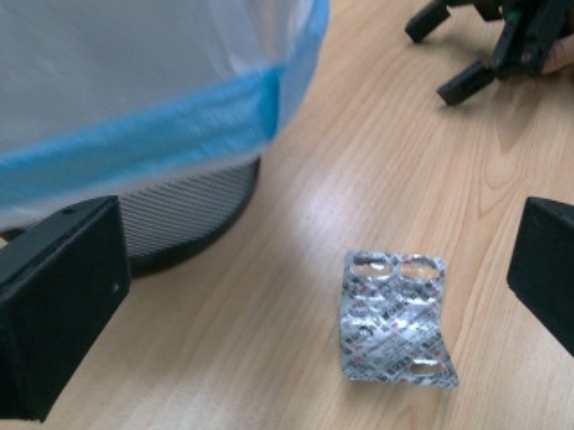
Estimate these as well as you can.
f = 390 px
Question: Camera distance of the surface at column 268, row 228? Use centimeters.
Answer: 26.8 cm

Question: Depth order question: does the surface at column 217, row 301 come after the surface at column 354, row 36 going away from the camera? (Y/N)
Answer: N

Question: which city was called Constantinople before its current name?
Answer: Istanbul

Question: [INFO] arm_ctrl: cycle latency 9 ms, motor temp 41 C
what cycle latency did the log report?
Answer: 9 ms

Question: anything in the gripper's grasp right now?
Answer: No, the jaws are open with nothing between them but the view of the table.

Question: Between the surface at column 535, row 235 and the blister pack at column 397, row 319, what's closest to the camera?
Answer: the surface at column 535, row 235

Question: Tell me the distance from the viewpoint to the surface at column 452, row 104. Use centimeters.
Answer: 33.0 cm

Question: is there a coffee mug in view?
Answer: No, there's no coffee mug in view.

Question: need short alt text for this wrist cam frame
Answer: A silver blister pack lies on a wood-grain table between two black gripper fingers, near a bin with a blue-edged liner.

